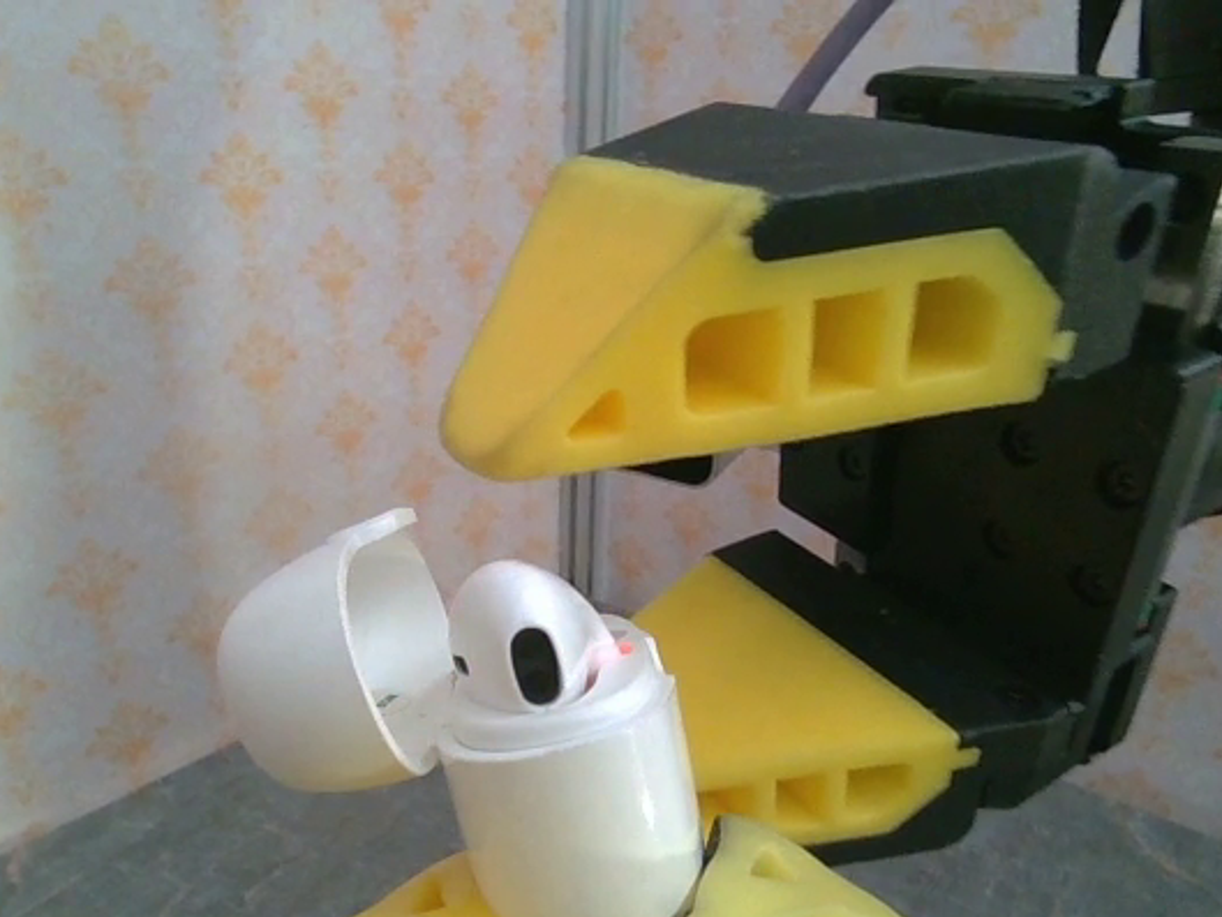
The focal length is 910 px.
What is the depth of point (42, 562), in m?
0.57
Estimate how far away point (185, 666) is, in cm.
67.3
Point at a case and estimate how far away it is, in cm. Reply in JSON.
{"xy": [574, 809], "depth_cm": 6.9}
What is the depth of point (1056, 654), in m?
0.13
